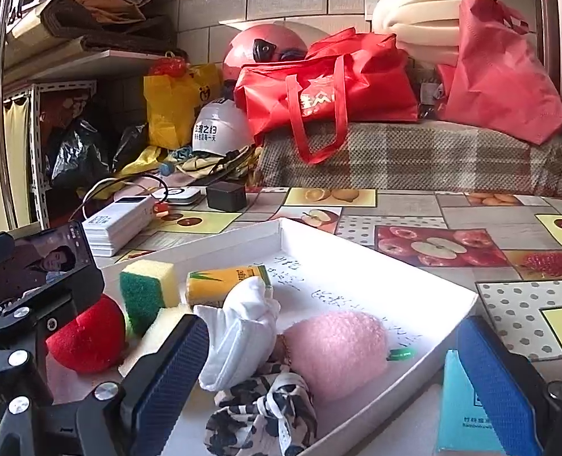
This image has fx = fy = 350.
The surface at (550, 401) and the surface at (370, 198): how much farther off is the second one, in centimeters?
approx. 52.8 cm
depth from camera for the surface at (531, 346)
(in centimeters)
approx. 21.6 cm
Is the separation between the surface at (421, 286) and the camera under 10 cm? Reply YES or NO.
NO
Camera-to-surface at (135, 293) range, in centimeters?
approx. 25.0 cm
